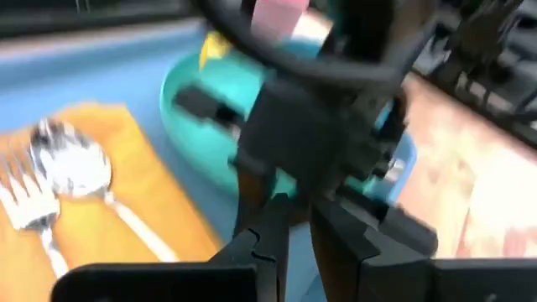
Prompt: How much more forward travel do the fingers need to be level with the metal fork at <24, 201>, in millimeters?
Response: 57 mm

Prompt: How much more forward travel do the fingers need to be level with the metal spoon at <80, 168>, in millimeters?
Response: 90 mm

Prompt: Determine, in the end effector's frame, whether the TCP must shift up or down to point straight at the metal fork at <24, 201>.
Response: down

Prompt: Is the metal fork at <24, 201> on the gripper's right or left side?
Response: left

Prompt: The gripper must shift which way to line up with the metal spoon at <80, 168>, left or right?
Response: left

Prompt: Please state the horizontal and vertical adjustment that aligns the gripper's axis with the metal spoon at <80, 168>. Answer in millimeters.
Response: 154 mm to the left / 24 mm down

